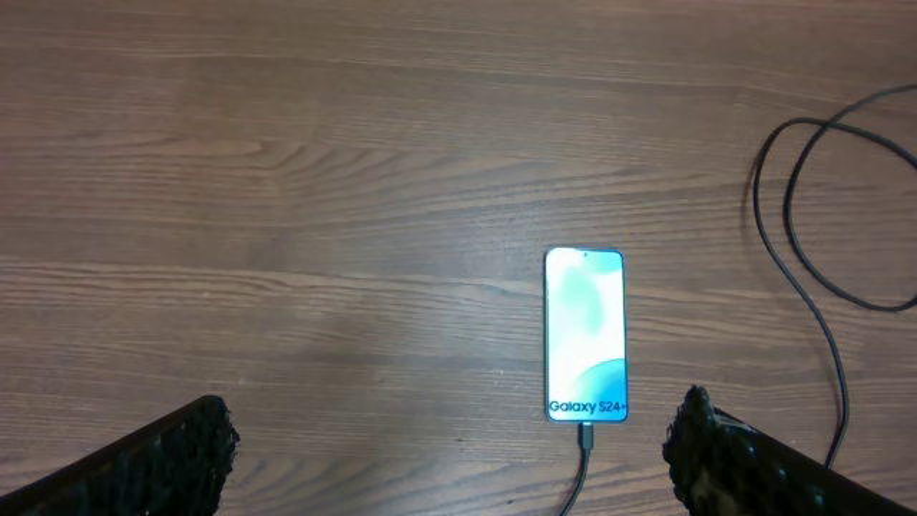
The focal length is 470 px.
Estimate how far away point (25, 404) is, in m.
0.389
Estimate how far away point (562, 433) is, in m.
0.423
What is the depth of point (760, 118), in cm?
49.5
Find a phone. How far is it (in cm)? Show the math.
Pixel: (583, 271)
Edge pixels: (586, 248), (586, 420)
Size in the image = 420 − 248 = 172 px
Physical size ≈ 15.8 cm
Depth = focal length × physical size / size in the image = 470 × 15.8 / 172 = 43.2 cm
